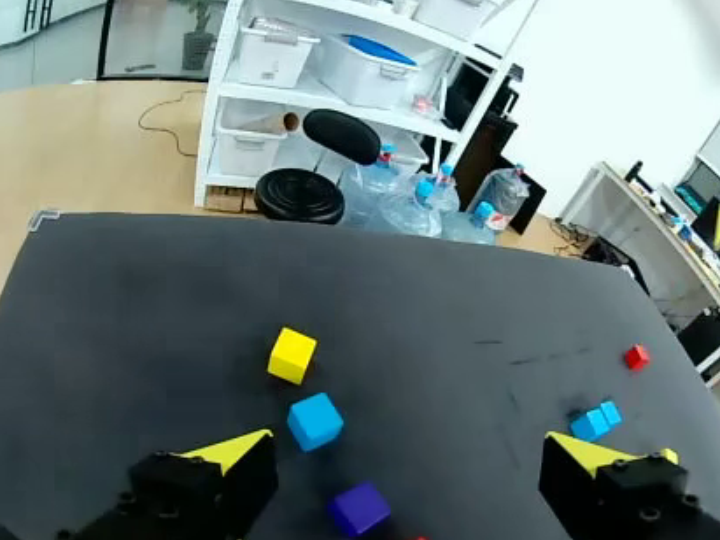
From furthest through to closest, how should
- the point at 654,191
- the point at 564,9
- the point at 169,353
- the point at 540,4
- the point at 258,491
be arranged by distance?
the point at 654,191 > the point at 564,9 > the point at 540,4 > the point at 169,353 > the point at 258,491

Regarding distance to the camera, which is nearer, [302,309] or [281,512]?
[281,512]

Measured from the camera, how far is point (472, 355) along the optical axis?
15.14 inches

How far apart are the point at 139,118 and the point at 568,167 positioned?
2.948 m

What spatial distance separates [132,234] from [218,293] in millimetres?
130

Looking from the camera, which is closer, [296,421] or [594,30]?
[296,421]

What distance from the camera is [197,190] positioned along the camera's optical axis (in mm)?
1466

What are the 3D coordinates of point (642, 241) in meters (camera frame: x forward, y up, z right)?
(2.484, 0.309, 2.389)

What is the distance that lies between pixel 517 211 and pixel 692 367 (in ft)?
5.170

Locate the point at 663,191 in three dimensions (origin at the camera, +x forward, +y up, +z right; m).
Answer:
(2.317, 0.749, 2.539)

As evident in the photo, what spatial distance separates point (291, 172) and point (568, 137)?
196.2 cm

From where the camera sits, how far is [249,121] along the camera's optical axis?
4.517 ft

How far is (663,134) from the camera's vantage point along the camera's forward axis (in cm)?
204.2

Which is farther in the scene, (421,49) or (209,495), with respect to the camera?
(421,49)

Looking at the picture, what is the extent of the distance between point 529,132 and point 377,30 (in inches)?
47.97

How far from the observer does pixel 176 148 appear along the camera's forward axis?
1.786 metres

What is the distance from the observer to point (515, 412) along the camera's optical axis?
342mm

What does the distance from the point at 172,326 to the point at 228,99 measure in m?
1.427

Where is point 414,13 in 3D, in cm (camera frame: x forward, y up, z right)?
(122.6, 105.2, 18.0)

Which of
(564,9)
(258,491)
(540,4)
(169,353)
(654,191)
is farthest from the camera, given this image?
(654,191)

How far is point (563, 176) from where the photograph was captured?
2360 mm

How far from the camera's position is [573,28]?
1.600 m

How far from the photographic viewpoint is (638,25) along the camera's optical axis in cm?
149.9
